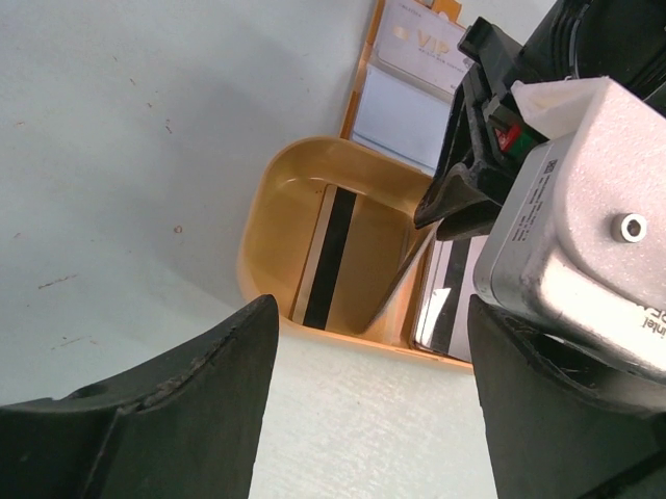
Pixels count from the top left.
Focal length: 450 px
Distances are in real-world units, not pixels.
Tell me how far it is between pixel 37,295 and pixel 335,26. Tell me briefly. distance from pixel 37,295 to pixel 335,26 is roughly 238 mm
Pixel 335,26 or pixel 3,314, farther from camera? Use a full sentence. As for pixel 335,26 and pixel 3,314, the farther away is pixel 335,26.
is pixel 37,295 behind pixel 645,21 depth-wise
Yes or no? Yes
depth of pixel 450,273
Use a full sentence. From the viewpoint of this photo, pixel 450,273 is 274 mm away.
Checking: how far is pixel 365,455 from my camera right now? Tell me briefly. The camera is separated from pixel 365,455 by 243 mm.
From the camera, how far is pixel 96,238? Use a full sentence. The estimated depth of pixel 96,238 from the camera is 228 mm.
